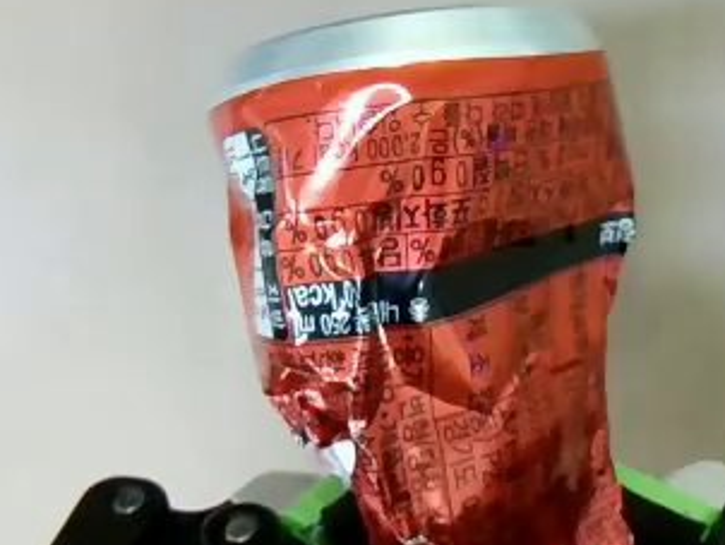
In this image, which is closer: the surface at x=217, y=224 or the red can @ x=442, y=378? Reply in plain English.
Of the surface at x=217, y=224 and the red can @ x=442, y=378, the camera is closer to the red can @ x=442, y=378.
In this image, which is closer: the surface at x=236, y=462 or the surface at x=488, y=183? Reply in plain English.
Of the surface at x=236, y=462 and the surface at x=488, y=183, the camera is closer to the surface at x=488, y=183.
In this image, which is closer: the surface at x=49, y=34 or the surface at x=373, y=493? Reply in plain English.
Of the surface at x=49, y=34 and the surface at x=373, y=493, the camera is closer to the surface at x=373, y=493.
